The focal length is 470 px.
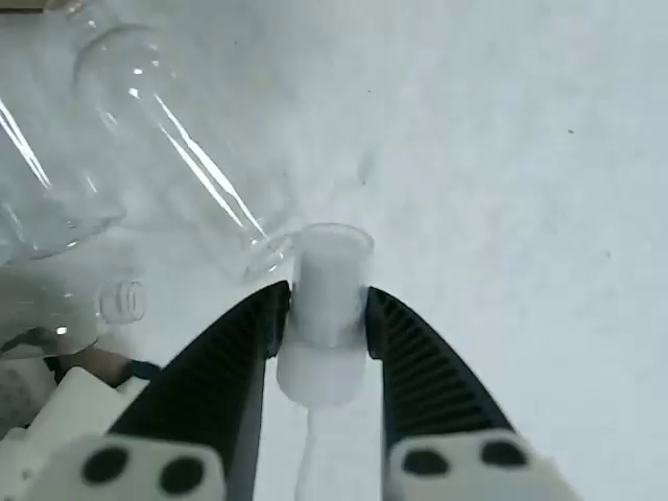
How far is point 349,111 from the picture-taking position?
18.9 centimetres

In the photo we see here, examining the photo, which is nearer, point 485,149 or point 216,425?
point 216,425

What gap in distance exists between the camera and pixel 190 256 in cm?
21.5

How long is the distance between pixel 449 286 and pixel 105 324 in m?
0.166

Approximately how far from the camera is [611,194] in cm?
20.3

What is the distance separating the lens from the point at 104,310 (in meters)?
0.226

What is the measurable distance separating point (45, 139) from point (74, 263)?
56 millimetres

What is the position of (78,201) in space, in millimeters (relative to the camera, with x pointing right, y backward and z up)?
(-115, -204, 21)

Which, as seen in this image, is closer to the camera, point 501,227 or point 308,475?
point 501,227

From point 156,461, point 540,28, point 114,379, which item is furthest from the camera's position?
point 114,379

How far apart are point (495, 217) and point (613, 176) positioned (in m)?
0.051

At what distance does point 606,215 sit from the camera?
0.207 m

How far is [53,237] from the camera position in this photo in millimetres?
210

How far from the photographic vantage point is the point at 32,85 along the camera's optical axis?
184 mm

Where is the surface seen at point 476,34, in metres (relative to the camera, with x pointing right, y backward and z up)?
(0.050, -0.178, 0.081)

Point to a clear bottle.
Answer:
[177, 125]

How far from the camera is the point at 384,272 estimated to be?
0.220m

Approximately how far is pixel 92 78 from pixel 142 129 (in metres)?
0.025
